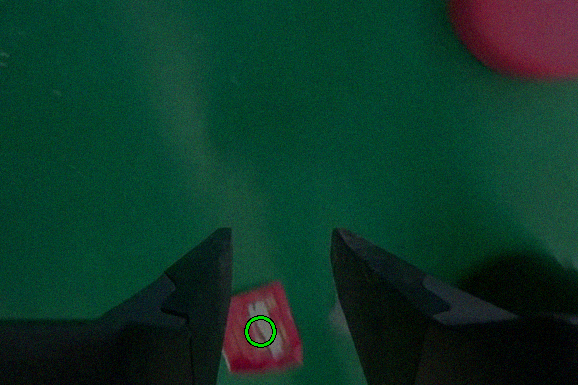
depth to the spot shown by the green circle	31.0 centimeters
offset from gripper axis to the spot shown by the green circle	Left by 0.9 centimeters, down by 17.2 centimeters
